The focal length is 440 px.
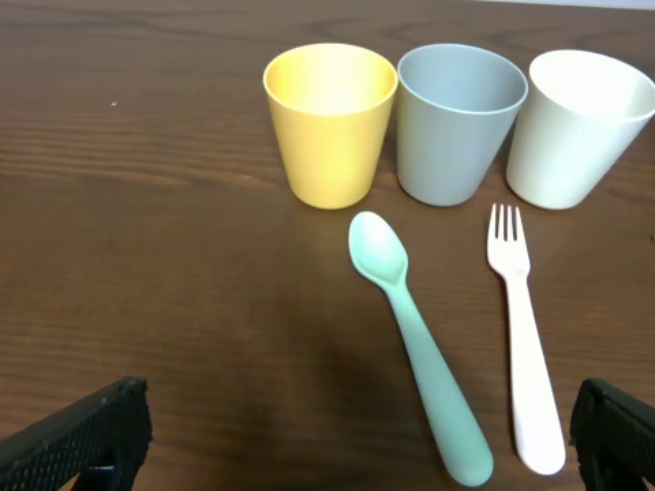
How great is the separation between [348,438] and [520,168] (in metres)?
0.20

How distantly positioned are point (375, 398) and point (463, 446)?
46 millimetres

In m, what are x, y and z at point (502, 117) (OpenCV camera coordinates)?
(0.096, -0.070, 0.237)

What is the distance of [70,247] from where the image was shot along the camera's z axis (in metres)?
0.28

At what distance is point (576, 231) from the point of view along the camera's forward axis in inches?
11.29

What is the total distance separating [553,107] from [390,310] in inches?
5.76

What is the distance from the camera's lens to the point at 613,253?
0.901 ft

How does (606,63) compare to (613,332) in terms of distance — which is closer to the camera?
(613,332)

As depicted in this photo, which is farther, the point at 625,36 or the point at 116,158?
the point at 625,36

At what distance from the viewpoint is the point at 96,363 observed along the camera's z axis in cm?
22.9

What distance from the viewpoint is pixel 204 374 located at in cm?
22.5

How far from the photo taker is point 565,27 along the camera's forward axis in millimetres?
488

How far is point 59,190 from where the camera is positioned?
309 mm

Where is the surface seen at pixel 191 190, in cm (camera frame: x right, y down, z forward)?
(-9.2, -3.8, 31.0)

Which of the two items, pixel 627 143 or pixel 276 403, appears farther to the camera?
pixel 627 143

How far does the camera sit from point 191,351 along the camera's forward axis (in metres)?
0.23

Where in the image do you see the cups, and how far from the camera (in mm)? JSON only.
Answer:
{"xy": [463, 123], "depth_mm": 237}

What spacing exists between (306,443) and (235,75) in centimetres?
32.8
